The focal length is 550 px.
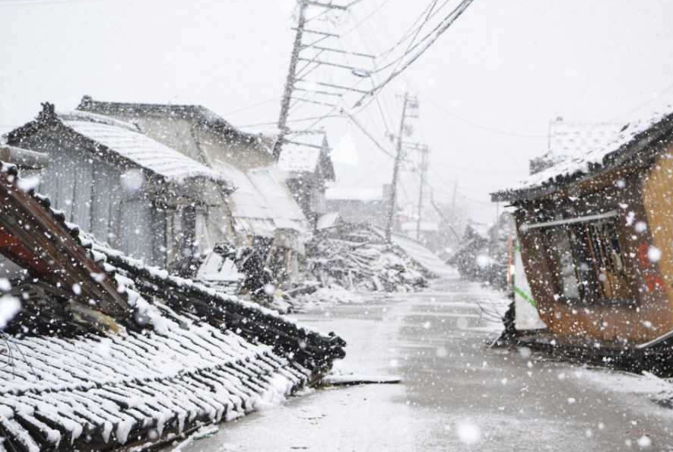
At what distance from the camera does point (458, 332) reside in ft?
48.3

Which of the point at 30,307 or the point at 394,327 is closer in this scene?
the point at 30,307

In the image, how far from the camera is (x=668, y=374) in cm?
842

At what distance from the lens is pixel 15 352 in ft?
14.7

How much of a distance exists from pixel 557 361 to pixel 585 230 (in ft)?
8.10

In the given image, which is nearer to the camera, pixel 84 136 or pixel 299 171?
pixel 84 136

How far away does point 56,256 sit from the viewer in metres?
4.87

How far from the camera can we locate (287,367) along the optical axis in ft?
24.3

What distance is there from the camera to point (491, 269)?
40.5 meters

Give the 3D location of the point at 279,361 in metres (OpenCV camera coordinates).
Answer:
(-0.76, 1.81, 7.41)

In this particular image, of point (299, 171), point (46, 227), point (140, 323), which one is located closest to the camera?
point (46, 227)

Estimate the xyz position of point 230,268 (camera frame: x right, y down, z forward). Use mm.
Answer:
(-3287, 1336, 17180)

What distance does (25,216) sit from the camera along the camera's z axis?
4510 millimetres

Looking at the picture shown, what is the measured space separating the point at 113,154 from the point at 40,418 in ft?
38.4

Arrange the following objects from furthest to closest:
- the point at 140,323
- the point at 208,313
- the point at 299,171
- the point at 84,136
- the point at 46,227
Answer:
1. the point at 299,171
2. the point at 84,136
3. the point at 208,313
4. the point at 140,323
5. the point at 46,227

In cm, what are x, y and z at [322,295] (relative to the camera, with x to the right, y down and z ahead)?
(-67, 322, 2553)

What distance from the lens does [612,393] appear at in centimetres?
742

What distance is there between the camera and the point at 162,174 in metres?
14.0

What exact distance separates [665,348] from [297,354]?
5.57m

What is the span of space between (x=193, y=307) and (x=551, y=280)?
7.24 metres

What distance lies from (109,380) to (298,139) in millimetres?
35284

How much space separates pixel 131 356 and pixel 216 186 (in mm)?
13364

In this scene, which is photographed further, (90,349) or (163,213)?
(163,213)
